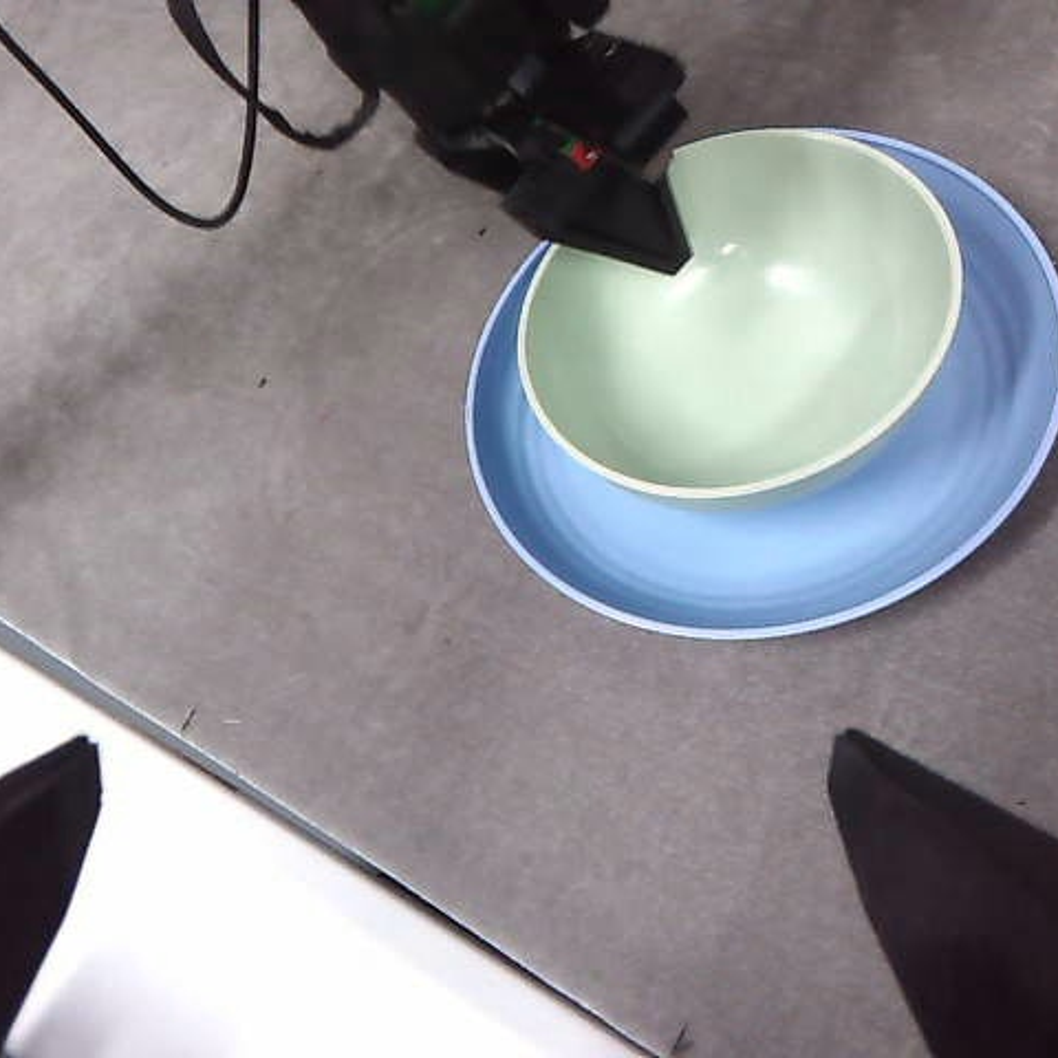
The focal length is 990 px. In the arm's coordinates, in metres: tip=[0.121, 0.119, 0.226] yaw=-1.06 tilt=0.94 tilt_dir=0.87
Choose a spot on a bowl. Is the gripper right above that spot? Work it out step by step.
Bowl: at (746, 309)
Spot straight below the gripper: (773, 940)
Error right in the image ≈ 0.022 m (as if seen from straight overhead; perspective puts the point's pixel left of the landing spot)
Error up in the image ≈ 0.219 m
Image right, in the arm's axes = (cos(yaw), sin(yaw)) = (cos(-1.06), sin(-1.06)) = (0.489, -0.872)
Image up, in the arm's axes = (-sin(yaw), cos(yaw)) = (0.872, 0.489)
Move = error right * image right + error up * image up = 0.022 * (0.489, -0.872) + 0.219 * (0.872, 0.489) = (0.202, 0.088) m
Goal = tip + move = (0.121, 0.119) + (0.202, 0.088) = (0.323, 0.207) m
Distance to move = sqrt(0.202^2 + 0.088^2) = 0.220 m
Lined up (within 0.02 m)? 0.220 >= 0.02, so no
